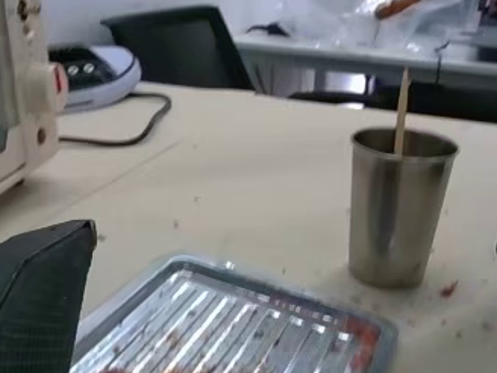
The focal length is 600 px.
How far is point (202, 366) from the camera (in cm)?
27.9
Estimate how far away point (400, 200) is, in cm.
33.7
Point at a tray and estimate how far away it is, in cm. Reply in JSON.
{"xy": [293, 361], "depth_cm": 28.5}
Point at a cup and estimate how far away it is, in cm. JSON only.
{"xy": [397, 190], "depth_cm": 33.4}
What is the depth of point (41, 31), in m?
0.434
